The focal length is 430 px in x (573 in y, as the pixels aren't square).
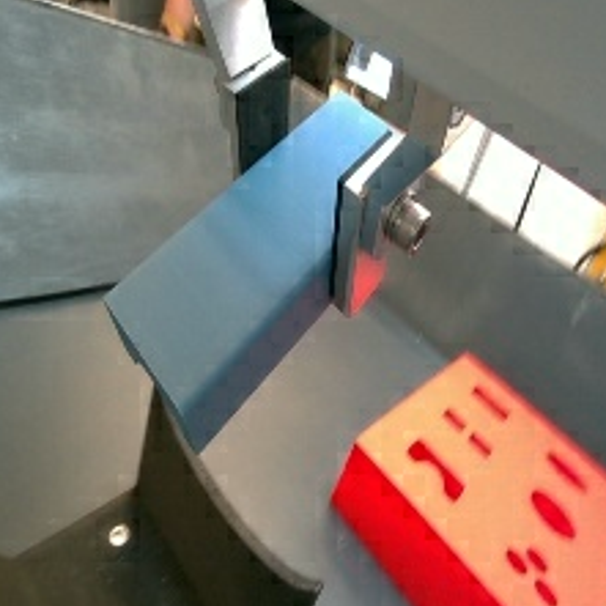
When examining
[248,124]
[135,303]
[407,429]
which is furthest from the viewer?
[407,429]

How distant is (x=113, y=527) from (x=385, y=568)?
0.181 metres

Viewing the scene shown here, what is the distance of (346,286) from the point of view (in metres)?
0.126

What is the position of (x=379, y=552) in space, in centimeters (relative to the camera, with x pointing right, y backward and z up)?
(5.4, -29.8, -13.2)

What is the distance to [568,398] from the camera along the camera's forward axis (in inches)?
19.43

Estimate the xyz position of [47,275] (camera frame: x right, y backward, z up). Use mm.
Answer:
(-214, -348, 17)

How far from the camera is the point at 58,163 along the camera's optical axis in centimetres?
37.3

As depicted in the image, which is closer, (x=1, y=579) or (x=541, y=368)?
(x=1, y=579)

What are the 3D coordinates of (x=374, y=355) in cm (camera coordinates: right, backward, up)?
(8.4, -50.7, -4.6)

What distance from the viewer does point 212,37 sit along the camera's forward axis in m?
0.122

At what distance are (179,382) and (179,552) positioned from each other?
16.5 centimetres

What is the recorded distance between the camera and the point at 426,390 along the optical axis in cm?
38.6

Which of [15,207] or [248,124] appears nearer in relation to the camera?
[248,124]

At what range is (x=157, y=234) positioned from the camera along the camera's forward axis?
1.434 feet

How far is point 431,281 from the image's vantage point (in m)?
0.578

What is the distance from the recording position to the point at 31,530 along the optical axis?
22.2 centimetres

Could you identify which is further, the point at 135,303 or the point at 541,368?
the point at 541,368

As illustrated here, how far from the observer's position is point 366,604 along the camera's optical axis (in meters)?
0.273

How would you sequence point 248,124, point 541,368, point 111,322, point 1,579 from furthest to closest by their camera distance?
point 541,368 > point 111,322 > point 1,579 > point 248,124

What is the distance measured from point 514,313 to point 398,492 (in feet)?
1.051

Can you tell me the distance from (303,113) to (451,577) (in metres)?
0.548

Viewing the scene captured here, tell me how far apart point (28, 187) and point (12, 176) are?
0.013 m

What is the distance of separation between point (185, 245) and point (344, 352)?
1.227ft
